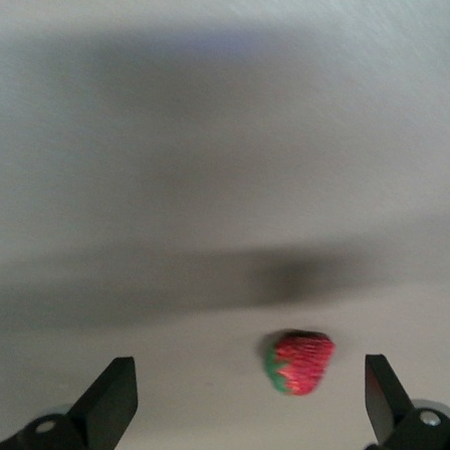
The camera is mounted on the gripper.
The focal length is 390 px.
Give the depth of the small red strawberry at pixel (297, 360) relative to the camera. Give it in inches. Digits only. 8.0
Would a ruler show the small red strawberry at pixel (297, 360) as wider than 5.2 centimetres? Nope
